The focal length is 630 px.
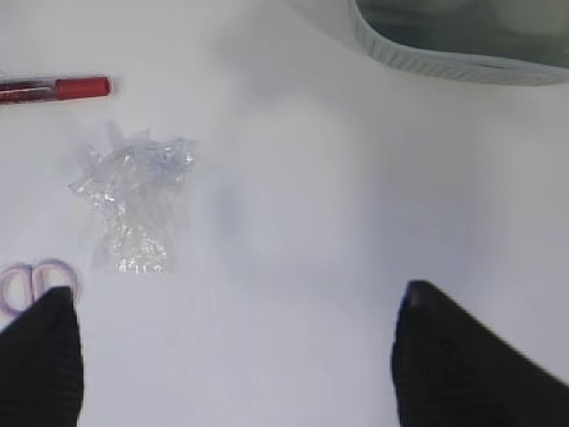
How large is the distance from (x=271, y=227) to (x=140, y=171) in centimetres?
9.2

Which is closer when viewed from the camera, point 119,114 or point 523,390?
point 523,390

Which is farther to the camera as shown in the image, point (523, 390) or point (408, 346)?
point (408, 346)

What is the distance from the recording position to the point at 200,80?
0.40 metres

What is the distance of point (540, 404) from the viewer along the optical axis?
82 mm

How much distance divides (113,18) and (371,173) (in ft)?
0.64

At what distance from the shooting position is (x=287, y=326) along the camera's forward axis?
15.60 inches

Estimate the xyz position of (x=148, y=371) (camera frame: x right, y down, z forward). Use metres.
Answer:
(-0.086, 0.099, 0.399)

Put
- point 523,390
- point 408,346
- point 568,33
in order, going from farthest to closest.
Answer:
1. point 568,33
2. point 408,346
3. point 523,390

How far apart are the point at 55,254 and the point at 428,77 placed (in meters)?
0.26

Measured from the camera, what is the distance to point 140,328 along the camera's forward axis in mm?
399

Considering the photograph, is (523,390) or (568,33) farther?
(568,33)

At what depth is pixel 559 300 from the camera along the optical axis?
0.39 metres

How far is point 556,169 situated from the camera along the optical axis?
0.39 m

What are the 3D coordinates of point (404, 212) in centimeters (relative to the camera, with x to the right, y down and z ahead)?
(7.3, -0.1, 39.5)

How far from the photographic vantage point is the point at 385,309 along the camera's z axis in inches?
15.54

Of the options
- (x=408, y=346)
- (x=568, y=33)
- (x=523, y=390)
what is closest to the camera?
(x=523, y=390)

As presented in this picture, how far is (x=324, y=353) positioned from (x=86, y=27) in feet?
0.85

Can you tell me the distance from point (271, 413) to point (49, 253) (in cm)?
17.3

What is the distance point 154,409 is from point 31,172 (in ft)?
0.56

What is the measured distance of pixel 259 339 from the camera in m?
0.40

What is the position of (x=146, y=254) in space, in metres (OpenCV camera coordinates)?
(-0.088, 0.026, 0.399)

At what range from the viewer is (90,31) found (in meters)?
0.40
